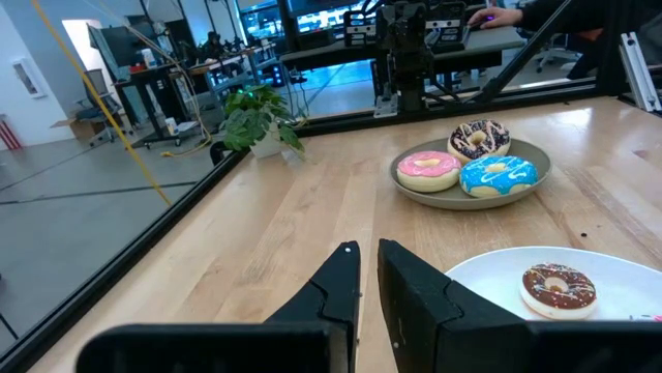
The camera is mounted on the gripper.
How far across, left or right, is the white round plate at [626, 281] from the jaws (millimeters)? right 209 millimeters
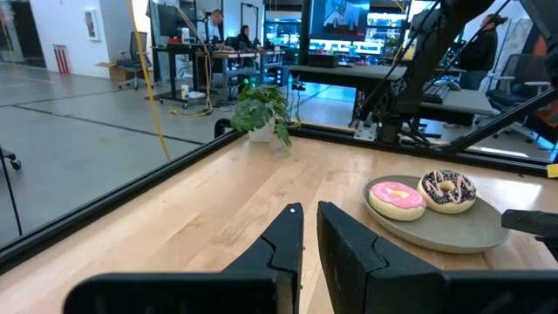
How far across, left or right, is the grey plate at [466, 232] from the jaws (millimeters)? right 251 millimeters
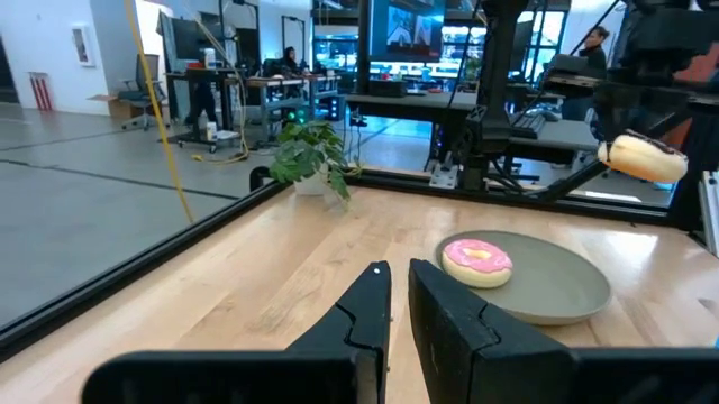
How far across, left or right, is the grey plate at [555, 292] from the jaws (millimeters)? right 218 millimeters
